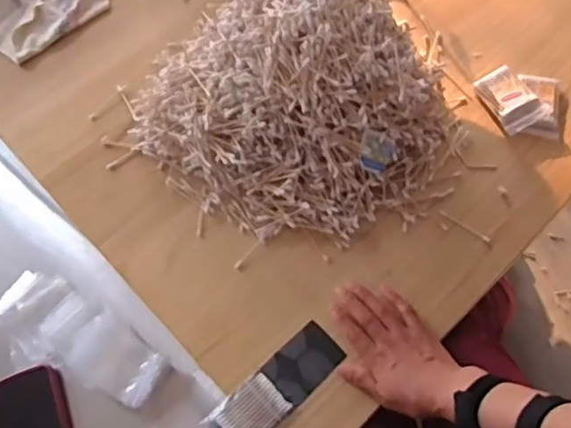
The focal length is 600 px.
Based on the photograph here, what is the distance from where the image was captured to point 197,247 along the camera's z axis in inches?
30.97

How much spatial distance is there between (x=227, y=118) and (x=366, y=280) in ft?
0.89

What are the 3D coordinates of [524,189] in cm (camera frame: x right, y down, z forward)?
(31.5, -3.2, 76.7)

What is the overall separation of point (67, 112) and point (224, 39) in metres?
0.28

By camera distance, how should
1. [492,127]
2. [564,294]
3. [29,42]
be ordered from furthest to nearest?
1. [564,294]
2. [29,42]
3. [492,127]

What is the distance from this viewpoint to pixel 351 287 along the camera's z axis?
2.403ft

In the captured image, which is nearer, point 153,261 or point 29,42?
point 153,261

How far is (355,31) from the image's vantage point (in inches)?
29.44

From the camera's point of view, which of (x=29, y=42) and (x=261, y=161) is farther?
(x=29, y=42)

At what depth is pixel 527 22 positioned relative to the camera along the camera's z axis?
2.912 ft

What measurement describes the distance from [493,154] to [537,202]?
8.8 centimetres

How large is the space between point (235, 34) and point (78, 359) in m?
0.46

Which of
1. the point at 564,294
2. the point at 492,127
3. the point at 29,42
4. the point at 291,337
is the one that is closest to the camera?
the point at 291,337

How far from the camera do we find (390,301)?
0.71m

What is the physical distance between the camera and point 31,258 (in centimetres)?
112.7

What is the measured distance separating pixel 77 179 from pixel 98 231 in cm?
9.0

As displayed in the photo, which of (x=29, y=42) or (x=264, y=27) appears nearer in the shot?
(x=264, y=27)

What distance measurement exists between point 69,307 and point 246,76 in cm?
39.5

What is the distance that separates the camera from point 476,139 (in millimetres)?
803

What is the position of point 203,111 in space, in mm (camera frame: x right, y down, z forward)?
(-106, -134, 786)

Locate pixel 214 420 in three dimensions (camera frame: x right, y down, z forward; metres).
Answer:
(-0.079, 0.235, 0.693)

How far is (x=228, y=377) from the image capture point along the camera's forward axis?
0.71 m

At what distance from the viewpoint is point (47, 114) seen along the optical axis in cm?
90.4
